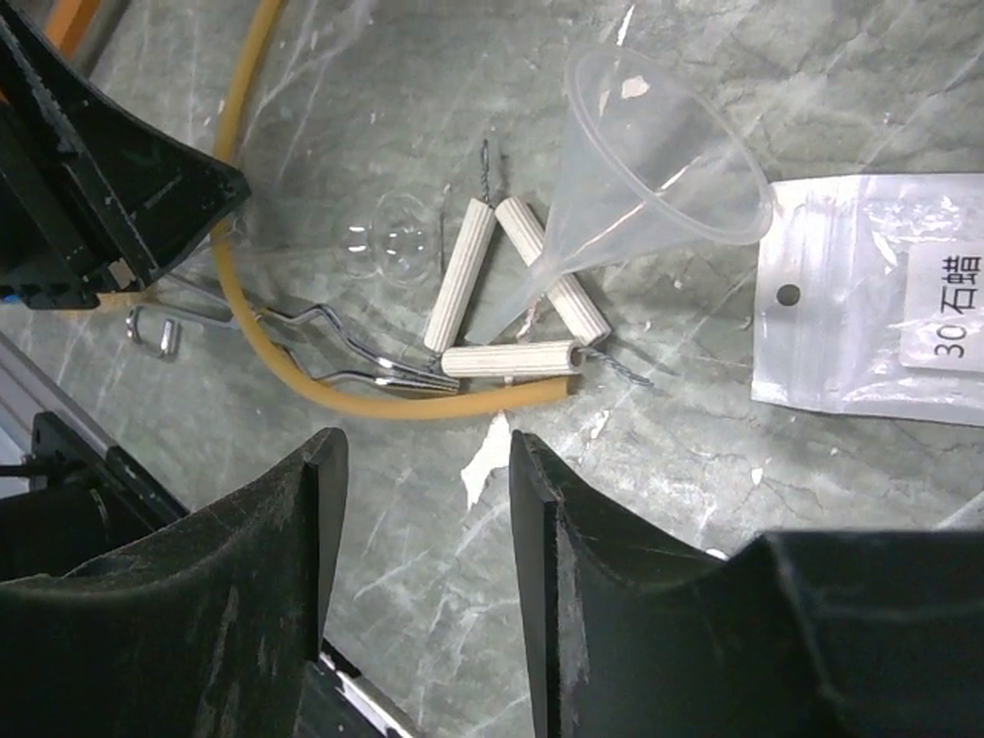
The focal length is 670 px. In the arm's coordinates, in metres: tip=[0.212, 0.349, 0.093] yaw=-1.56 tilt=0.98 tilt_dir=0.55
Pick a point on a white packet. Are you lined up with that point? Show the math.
White packet: at (932, 265)
Going straight down, the gripper lands at: (593, 409)
Gap right in the image ≈ 0.087 m
Gap up in the image ≈ 0.042 m
Image right, in the arm's axes = (cos(yaw), sin(yaw)) = (cos(-1.56), sin(-1.56)) = (0.011, -1.000)
Image up, in the arm's axes = (-sin(yaw), cos(yaw)) = (1.000, 0.011)
Move = gap right × image right + gap up × image up = 0.087 × (0.011, -1.000) + 0.042 × (1.000, 0.011) = (0.043, -0.087) m
New position = tip + move = (0.212, 0.349) + (0.043, -0.087) = (0.255, 0.262) m
Distance to move = √(0.043² + (-0.087)²) = 0.097 m
Lined up (within 0.02 m)? 0.097 ≥ 0.02, so no
